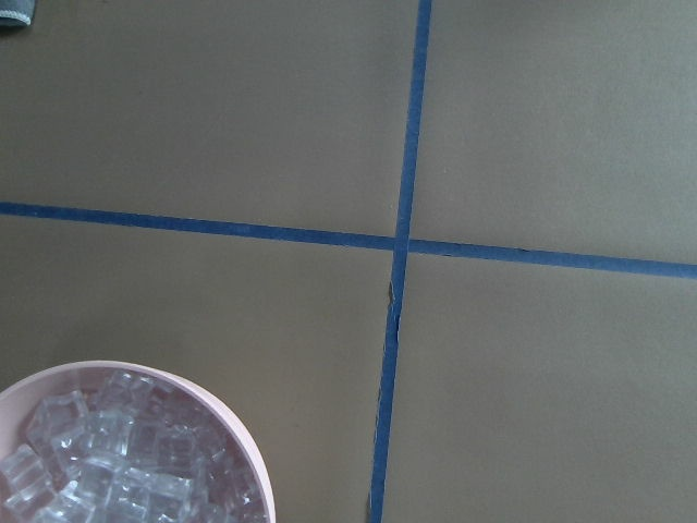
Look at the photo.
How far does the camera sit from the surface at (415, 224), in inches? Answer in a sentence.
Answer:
The surface at (415, 224) is at a depth of 14.9in.
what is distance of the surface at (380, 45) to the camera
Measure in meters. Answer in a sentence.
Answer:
From the lens, the surface at (380, 45) is about 0.397m away.
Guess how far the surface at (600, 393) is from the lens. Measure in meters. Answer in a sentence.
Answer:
The surface at (600, 393) is at a depth of 0.358m.
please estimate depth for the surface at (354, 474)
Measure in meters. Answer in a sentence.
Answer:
Seen from the camera, the surface at (354, 474) lies at a depth of 0.363m.
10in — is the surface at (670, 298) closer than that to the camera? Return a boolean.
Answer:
False
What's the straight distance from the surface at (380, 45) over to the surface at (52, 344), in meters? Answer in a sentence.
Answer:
Measured point to point, the surface at (380, 45) and the surface at (52, 344) are 0.346m apart.
